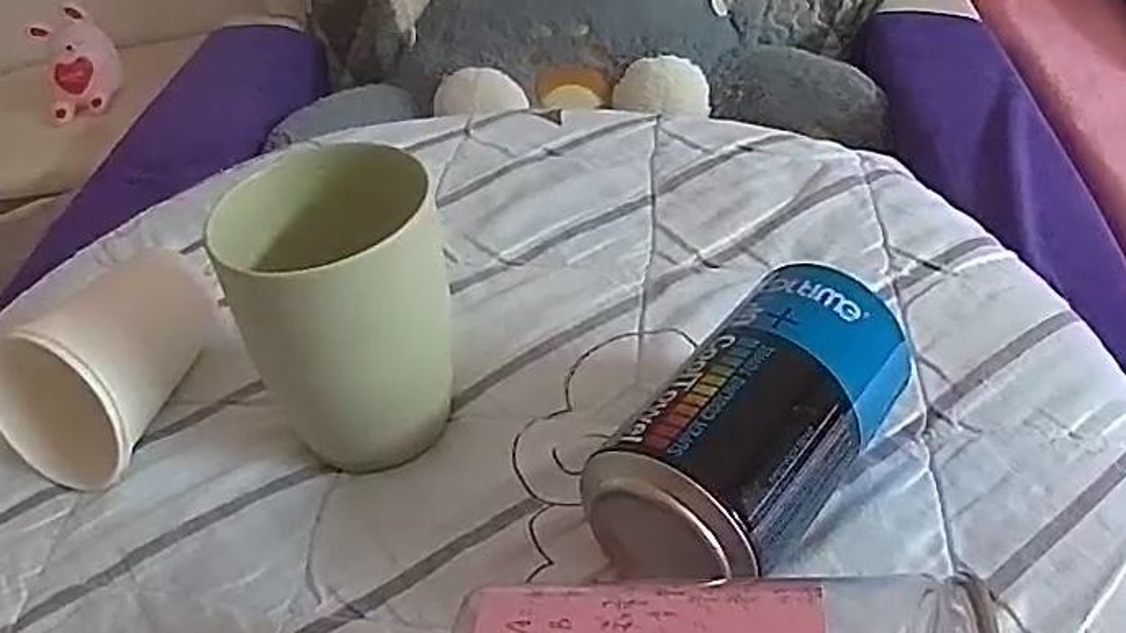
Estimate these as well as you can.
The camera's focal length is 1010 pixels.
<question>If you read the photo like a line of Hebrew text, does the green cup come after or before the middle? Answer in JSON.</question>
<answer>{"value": "after"}</answer>
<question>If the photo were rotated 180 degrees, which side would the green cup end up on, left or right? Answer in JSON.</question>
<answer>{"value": "right"}</answer>
